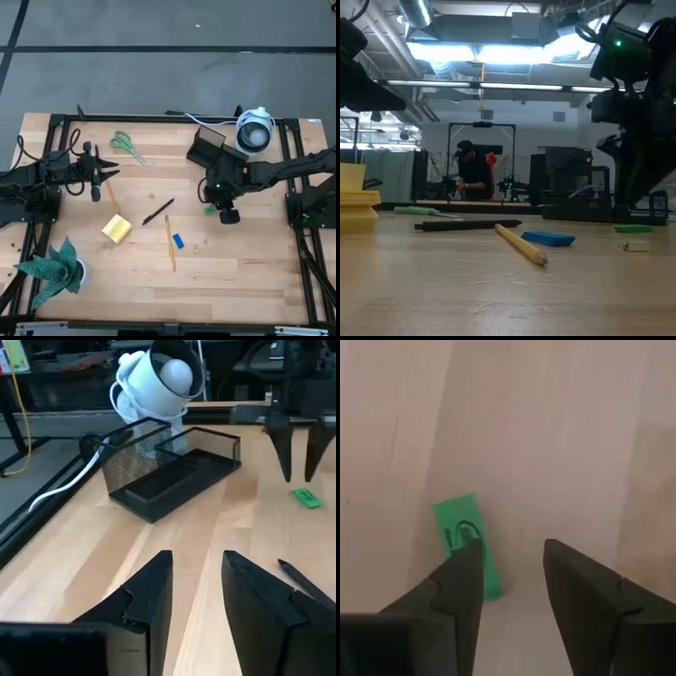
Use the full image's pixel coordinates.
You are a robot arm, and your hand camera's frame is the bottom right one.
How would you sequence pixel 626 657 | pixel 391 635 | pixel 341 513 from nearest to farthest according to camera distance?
pixel 391 635
pixel 626 657
pixel 341 513

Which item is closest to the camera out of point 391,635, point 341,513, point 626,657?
point 391,635

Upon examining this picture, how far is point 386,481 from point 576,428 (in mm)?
92

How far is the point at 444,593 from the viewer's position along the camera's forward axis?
6.5cm

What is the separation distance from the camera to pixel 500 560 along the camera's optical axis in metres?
0.14

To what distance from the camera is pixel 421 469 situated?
0.14 meters

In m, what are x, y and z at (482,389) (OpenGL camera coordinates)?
(-0.012, 0.056, -0.141)

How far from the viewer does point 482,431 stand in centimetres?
14.0

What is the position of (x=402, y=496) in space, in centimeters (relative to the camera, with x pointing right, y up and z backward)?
(-4.8, 0.5, -13.5)

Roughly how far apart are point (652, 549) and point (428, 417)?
0.12 meters

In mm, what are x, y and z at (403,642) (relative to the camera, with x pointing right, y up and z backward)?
(-12, -16, -35)

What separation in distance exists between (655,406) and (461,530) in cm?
10.9

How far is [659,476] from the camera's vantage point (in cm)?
15.0

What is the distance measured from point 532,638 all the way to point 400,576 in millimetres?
67

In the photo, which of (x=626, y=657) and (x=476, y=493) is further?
(x=476, y=493)

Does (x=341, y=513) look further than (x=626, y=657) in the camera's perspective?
Yes

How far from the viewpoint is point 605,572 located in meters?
0.08

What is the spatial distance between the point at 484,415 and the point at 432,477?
0.123 ft

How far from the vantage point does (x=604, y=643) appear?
0.215ft

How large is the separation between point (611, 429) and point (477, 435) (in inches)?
2.49

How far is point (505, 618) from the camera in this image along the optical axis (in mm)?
140

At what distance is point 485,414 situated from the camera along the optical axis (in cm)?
14.1
